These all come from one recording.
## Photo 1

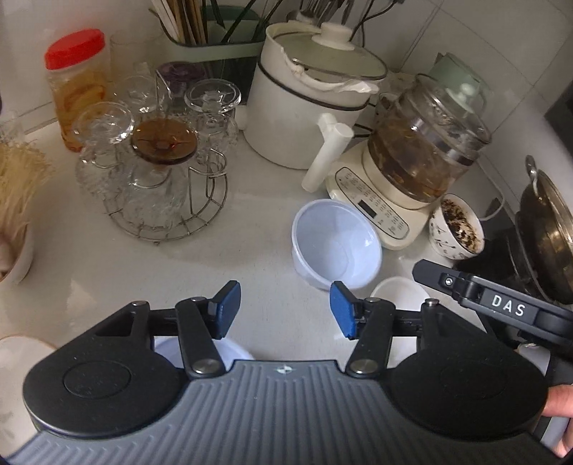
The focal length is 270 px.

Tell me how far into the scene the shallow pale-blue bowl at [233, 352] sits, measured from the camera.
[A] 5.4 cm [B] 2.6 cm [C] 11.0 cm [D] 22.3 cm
D
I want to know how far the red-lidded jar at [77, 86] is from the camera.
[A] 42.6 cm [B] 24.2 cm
B
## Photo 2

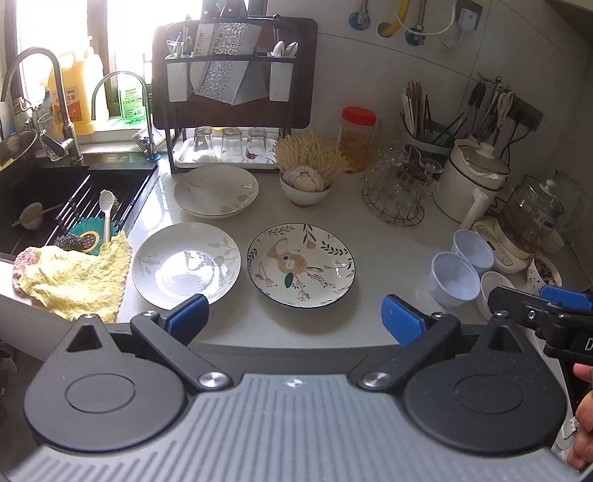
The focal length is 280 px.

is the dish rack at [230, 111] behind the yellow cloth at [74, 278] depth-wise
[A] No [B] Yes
B
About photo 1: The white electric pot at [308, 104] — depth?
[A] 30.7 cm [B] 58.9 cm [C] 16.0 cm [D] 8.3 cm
A
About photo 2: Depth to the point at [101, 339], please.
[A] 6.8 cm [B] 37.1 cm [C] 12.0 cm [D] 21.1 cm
A
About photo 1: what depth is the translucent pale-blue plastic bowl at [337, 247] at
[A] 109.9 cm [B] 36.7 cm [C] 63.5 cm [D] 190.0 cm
B
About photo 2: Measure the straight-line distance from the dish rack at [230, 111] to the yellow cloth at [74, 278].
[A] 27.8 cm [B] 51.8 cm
B
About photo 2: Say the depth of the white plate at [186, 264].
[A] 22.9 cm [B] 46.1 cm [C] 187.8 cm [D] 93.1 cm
B
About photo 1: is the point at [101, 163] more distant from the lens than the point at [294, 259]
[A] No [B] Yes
A
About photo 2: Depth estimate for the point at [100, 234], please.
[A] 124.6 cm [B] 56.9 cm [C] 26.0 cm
B
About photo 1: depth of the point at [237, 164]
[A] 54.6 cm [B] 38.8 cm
B
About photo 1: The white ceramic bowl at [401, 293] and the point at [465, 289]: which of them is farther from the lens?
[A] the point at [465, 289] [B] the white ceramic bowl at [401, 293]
B
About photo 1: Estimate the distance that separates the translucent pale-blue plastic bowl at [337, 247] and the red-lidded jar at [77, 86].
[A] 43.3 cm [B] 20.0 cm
A
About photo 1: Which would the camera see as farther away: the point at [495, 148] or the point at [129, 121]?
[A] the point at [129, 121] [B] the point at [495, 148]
B
